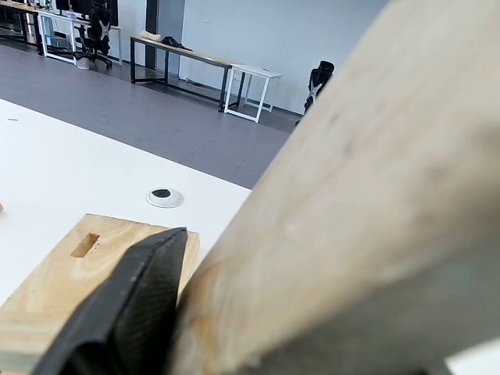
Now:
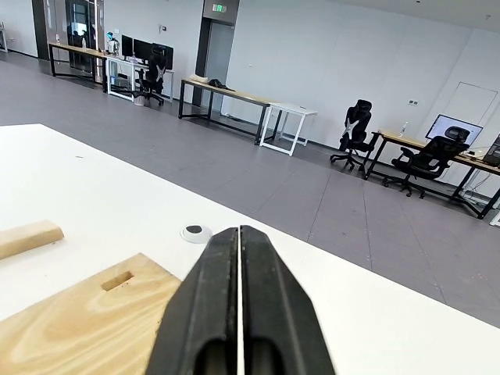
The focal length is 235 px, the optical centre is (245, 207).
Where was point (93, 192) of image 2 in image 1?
[32, 157]
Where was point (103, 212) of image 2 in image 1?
[47, 179]
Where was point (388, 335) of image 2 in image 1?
hidden
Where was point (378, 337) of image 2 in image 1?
hidden
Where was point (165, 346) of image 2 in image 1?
on the gripper
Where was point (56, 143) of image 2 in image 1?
out of view
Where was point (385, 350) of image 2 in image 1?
hidden
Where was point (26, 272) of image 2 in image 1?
out of view
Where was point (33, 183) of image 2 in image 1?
out of view
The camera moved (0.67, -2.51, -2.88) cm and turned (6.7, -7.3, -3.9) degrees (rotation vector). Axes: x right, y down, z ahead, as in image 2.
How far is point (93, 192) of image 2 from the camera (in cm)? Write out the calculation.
In image 1: (32, 157)
Lens distortion: small
Without the rotation = (32, 157) rotated by (-6.7, 7.3, 3.9) degrees = (87, 177)
Shift in y = 177 - 192 = -15 px
Pixels from centre = 177 - 207 = -30 px
Depth = (focal length * move down - pixels from centre * move ahead) / shift = (235 * (-2.51) - (-30) * (-2.88)) / (-15) = (-589.85 - 86.4) / (-15) = -676.25 / (-15) = 45.1 cm
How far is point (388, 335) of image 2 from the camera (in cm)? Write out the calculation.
In image 1: hidden, so can't triangulate
Estimated depth ≈ 30.2 cm
